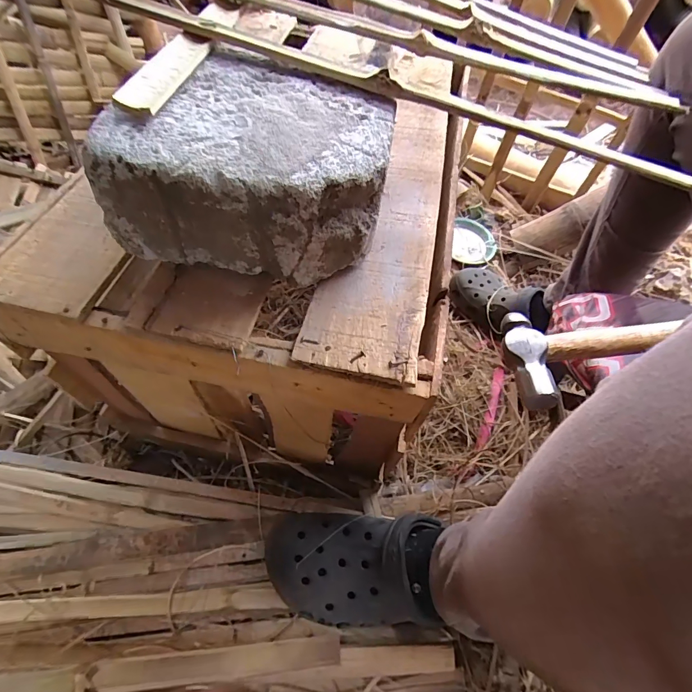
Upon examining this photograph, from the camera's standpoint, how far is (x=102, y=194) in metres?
0.255

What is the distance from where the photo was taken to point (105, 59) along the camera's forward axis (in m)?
0.778

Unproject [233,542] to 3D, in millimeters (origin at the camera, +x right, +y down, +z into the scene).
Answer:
(-137, 240, 474)

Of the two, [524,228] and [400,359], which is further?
[524,228]

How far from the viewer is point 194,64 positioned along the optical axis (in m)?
0.290

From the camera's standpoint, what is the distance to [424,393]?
0.279m

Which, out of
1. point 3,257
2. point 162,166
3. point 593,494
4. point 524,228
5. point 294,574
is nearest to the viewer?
point 593,494

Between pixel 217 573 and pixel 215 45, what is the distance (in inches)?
21.13

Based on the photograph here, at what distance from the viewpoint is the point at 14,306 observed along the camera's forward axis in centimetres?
28.5

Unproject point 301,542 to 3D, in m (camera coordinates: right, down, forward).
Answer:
(-0.048, 0.212, 0.417)

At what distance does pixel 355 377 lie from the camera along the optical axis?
0.277 meters

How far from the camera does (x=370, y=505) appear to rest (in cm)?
49.8

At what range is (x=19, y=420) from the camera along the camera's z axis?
50.1cm

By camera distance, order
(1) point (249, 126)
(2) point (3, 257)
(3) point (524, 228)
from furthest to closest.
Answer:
(3) point (524, 228) > (2) point (3, 257) > (1) point (249, 126)

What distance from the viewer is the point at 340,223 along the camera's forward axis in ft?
0.893

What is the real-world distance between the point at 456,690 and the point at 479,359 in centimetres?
45.3

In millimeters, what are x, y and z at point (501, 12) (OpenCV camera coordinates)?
(179, -385, 448)

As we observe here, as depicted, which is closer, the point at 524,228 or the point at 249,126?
the point at 249,126

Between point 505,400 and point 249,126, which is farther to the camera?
point 505,400

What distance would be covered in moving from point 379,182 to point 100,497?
473 mm

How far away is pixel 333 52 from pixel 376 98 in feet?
1.115

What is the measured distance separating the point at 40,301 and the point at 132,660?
1.183ft

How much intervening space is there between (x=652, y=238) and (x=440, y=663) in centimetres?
58.6
